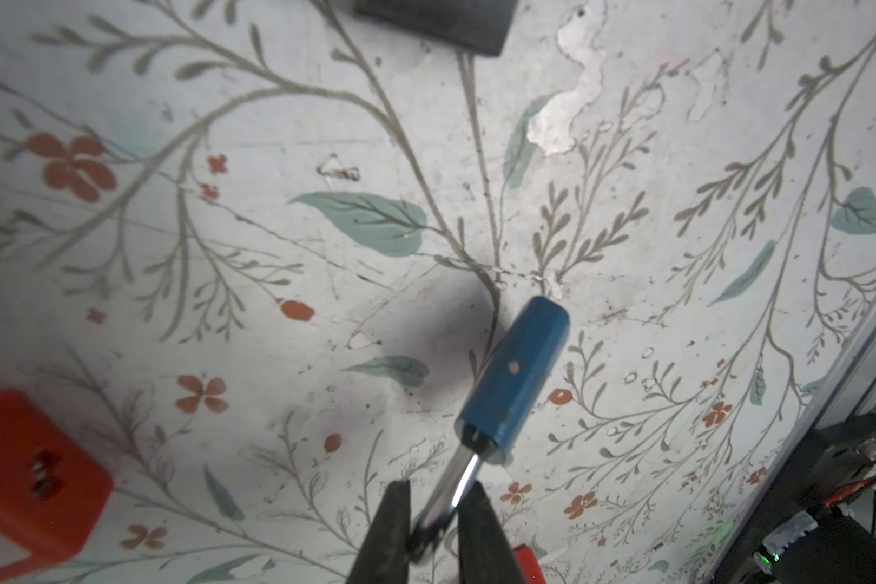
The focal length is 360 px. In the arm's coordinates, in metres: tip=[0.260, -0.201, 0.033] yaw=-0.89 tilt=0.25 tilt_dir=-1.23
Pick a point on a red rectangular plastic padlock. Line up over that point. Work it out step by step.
Red rectangular plastic padlock: at (27, 490)
Spot straight below the gripper: (408, 402)
Error right in the image ≈ -0.091 m
Error up in the image ≈ 0.012 m, ignoring height (the point only appears below the landing spot because of the viewpoint)
Image right, in the arm's axes = (cos(yaw), sin(yaw)) = (cos(-0.89), sin(-0.89)) = (0.629, -0.777)
Image up, in the arm's axes = (-sin(yaw), cos(yaw)) = (0.777, 0.629)
Move = error right * image right + error up * image up = -0.091 * (0.629, -0.777) + 0.012 * (0.777, 0.629) = (-0.048, 0.078) m
New position = tip + move = (0.260, -0.201) + (-0.048, 0.078) = (0.212, -0.123) m
Length of the move = sqrt((-0.048)^2 + 0.078^2) = 0.092 m
Lined up already (within 0.02 m)? 0.092 >= 0.02, so no
